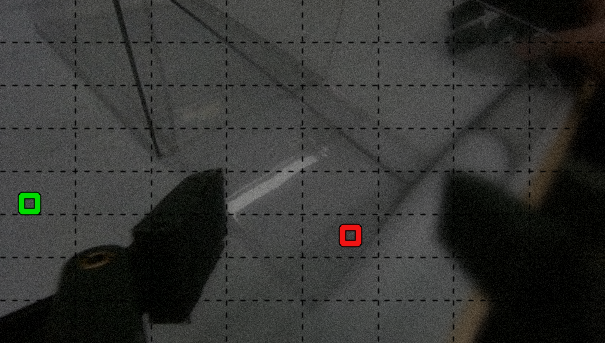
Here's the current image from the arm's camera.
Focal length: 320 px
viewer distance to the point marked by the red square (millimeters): 177
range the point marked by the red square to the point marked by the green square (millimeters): 168
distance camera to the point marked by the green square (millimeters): 160
